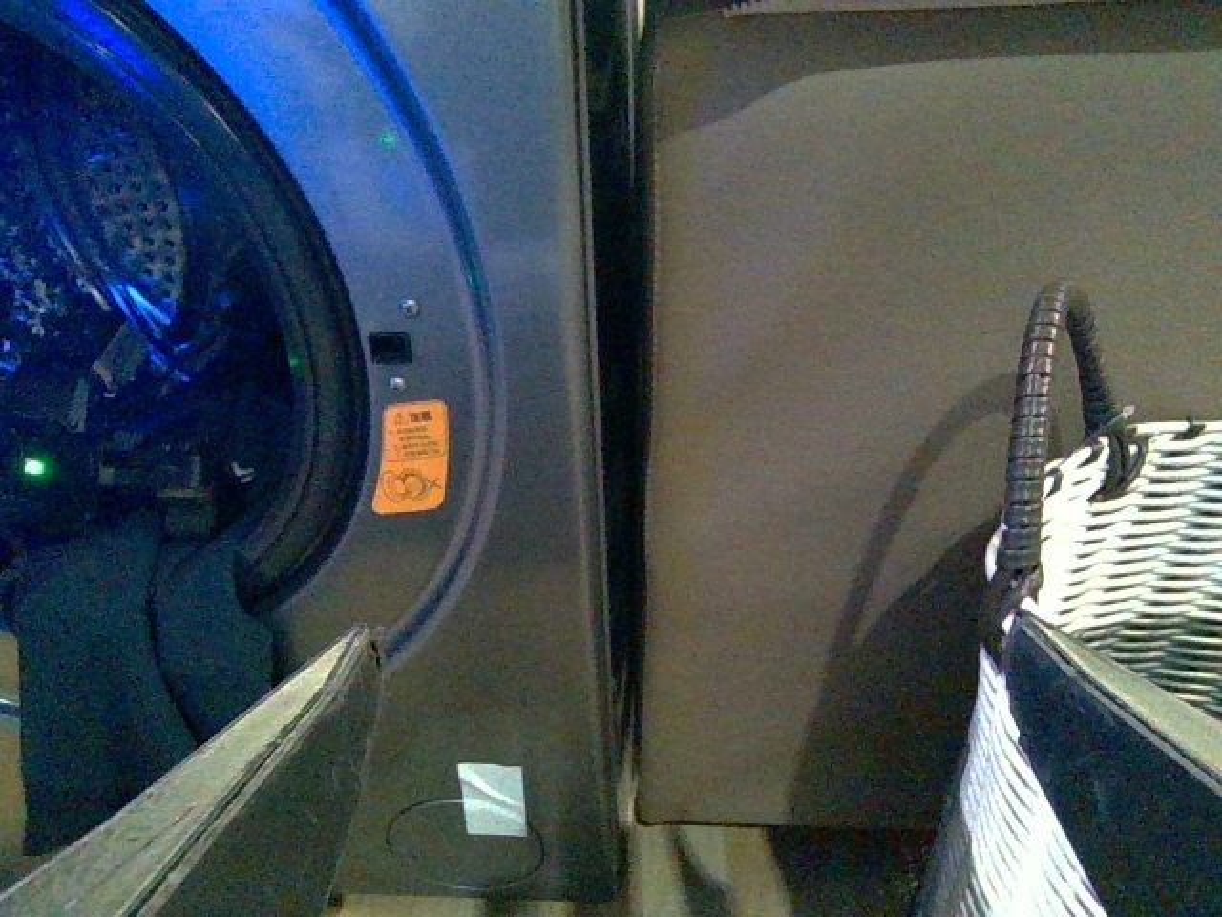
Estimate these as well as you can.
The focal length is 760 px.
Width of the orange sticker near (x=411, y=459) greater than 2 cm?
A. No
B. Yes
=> B
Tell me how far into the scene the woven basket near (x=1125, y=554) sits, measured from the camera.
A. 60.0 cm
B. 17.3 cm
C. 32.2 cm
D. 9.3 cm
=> C
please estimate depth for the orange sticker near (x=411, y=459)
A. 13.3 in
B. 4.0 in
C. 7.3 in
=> A
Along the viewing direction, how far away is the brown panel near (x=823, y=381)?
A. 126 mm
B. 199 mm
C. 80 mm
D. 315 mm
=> D
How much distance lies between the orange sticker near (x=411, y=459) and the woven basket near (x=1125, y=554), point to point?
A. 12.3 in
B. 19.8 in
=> A
